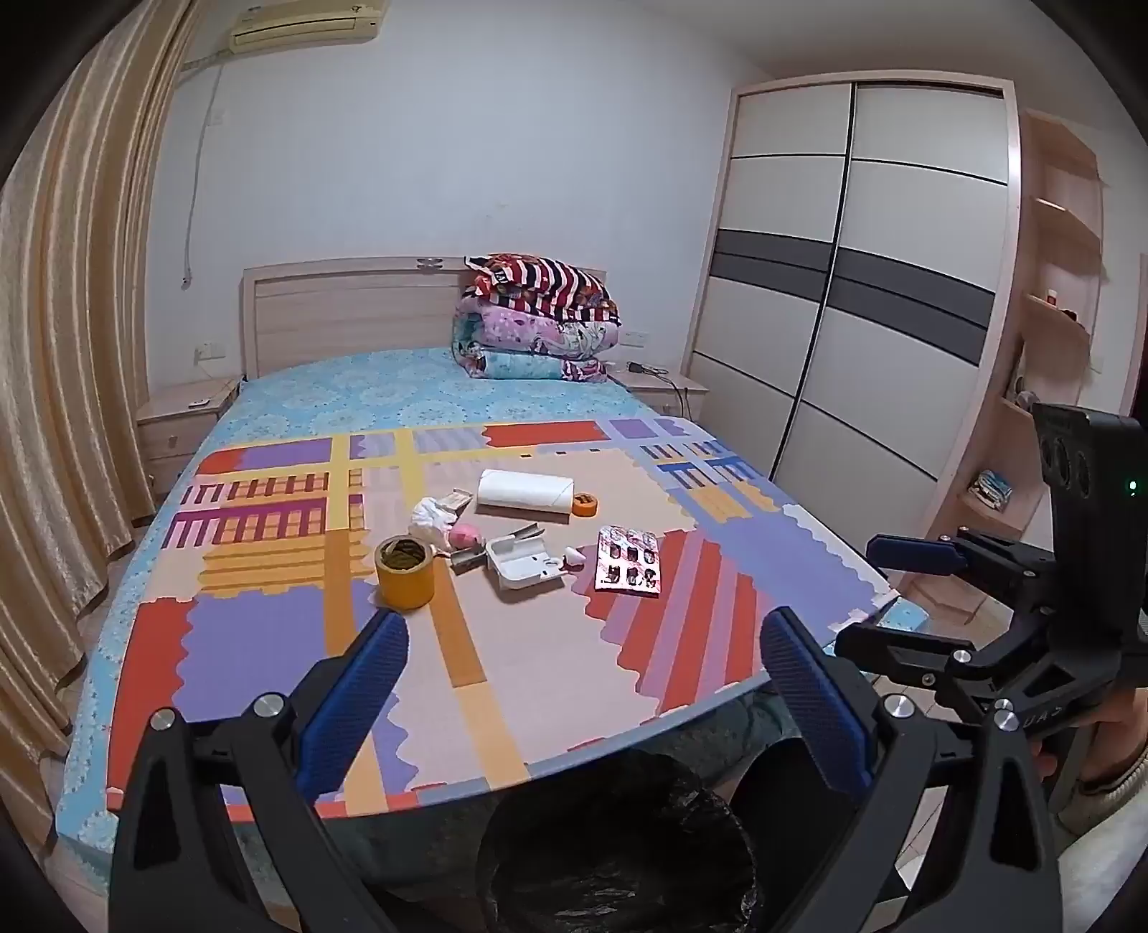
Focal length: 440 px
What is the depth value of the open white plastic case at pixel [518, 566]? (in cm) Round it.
39 cm.
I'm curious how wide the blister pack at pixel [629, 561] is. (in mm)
62 mm.
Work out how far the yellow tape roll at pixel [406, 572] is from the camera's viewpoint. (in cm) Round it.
31 cm.
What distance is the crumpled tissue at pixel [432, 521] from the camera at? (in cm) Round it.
39 cm.
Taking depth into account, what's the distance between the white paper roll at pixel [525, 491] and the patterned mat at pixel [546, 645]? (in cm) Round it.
18 cm.
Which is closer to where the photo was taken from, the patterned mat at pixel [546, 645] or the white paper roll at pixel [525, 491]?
The patterned mat.
